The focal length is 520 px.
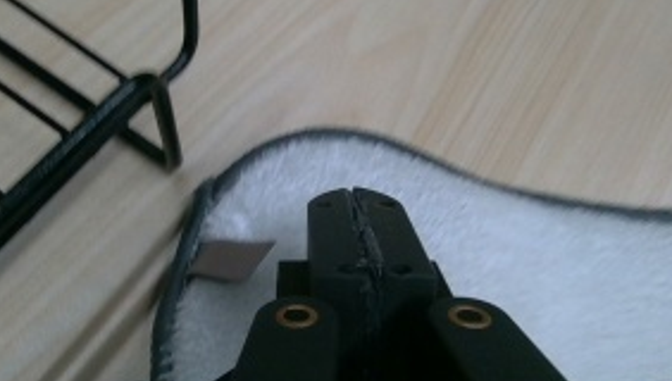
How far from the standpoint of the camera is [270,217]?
123mm

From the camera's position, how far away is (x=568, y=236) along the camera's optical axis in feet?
0.48

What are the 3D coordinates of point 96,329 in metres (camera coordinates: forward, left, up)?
(0.120, 0.057, -0.033)

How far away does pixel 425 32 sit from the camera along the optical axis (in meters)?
0.17

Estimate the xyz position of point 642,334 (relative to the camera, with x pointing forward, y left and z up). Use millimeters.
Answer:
(122, -70, -33)

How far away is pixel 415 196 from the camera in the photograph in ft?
0.44

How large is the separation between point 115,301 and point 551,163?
0.423ft

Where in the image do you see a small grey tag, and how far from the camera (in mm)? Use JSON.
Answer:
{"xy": [232, 255], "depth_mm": 115}

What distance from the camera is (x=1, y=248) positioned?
12.4cm

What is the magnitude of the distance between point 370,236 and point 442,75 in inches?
3.68

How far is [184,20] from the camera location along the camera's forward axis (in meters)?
0.16

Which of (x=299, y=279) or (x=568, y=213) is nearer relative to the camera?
(x=299, y=279)

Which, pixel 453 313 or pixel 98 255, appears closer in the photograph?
pixel 453 313

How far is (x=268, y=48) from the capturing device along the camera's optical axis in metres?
0.16

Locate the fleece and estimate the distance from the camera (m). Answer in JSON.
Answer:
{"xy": [573, 270], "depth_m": 0.130}

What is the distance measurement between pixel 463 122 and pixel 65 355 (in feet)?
0.41

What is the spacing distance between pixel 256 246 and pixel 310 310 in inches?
1.86

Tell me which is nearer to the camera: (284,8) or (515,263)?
(515,263)

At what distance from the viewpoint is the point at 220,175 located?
141 mm
